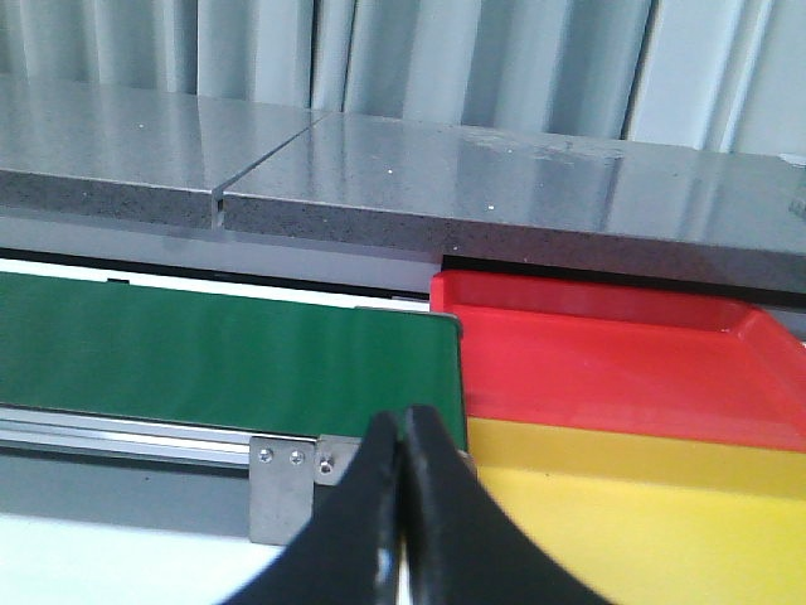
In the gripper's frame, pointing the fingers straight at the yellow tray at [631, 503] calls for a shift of 13.8cm right and 18.7cm down.
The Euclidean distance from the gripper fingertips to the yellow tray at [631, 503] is 31.7cm.
